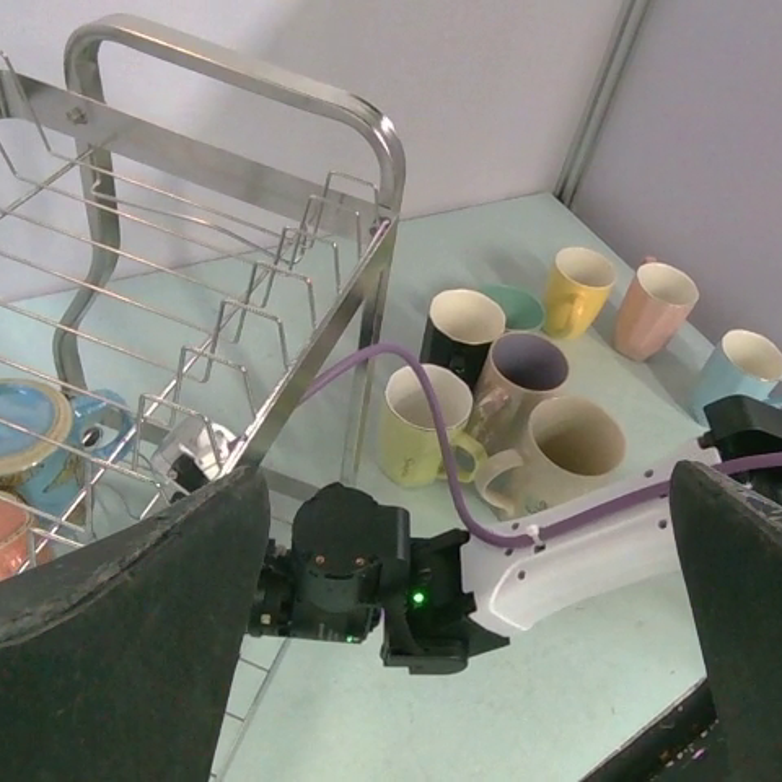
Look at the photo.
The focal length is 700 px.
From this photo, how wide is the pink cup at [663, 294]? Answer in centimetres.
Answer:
7.4cm
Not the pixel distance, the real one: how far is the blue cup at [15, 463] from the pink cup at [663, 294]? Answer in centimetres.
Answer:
71.7cm
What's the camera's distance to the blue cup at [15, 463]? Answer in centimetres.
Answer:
46.4cm
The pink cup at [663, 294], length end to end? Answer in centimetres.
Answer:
12.7cm
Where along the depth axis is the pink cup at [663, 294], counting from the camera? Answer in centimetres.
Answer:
89.2cm
